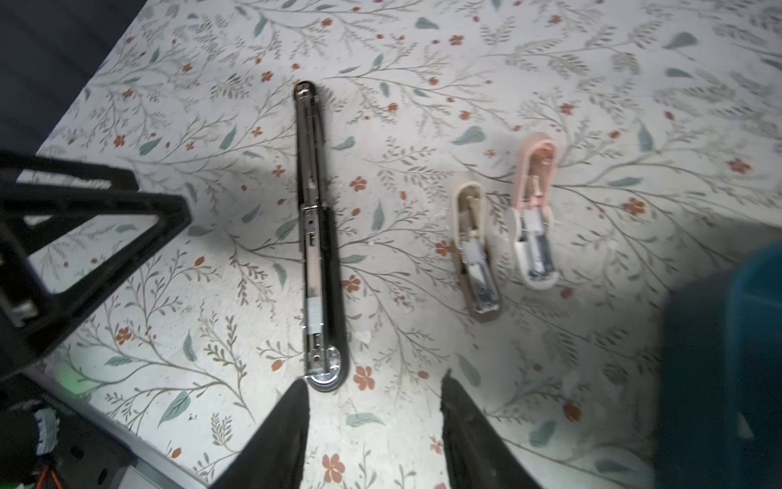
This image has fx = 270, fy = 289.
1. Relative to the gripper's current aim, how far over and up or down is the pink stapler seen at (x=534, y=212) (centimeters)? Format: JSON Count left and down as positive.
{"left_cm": -13, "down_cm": 0}
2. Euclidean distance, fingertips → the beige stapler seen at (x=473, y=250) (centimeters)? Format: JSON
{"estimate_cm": 15}
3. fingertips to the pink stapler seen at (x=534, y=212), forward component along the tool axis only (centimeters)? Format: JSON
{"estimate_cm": 14}
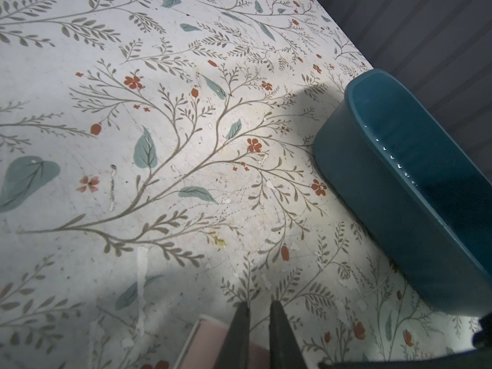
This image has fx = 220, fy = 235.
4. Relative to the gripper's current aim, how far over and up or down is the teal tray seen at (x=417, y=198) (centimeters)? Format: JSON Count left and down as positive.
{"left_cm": -12, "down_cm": -1}
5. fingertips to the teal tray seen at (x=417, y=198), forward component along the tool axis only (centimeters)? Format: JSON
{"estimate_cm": 8}
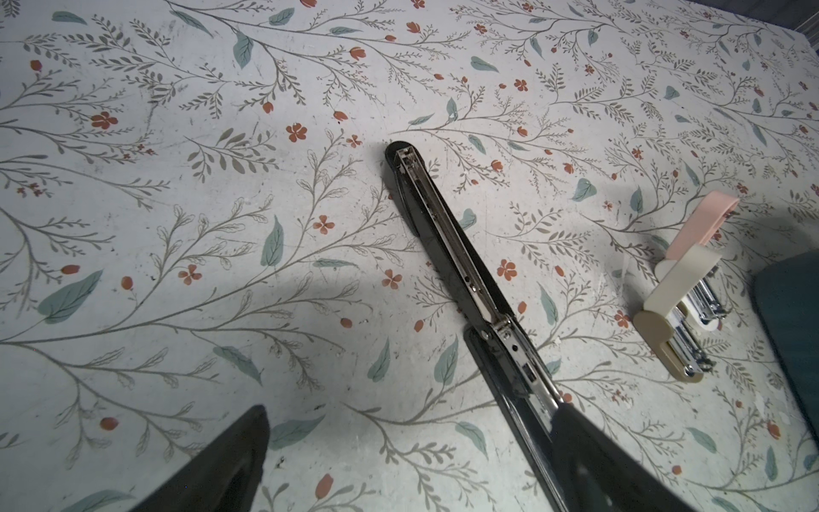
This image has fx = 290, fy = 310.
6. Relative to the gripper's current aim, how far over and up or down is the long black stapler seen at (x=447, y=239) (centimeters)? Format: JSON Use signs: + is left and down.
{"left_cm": -3, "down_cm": -1}
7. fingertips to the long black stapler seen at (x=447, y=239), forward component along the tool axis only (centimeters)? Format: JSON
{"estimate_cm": 12}
